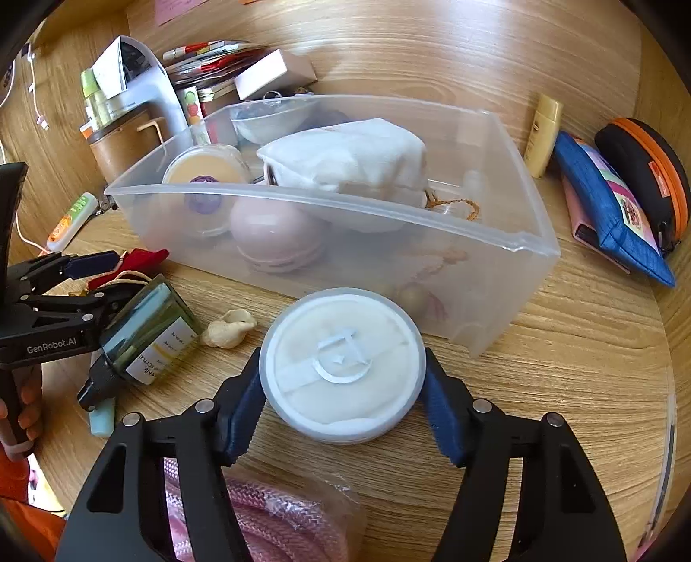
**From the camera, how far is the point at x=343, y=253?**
Approximately 10.1 cm

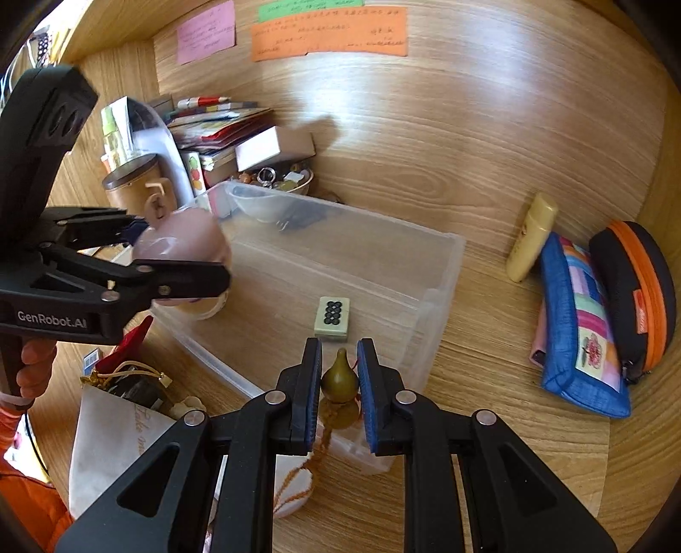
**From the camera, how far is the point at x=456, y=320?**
Approximately 22.0 cm

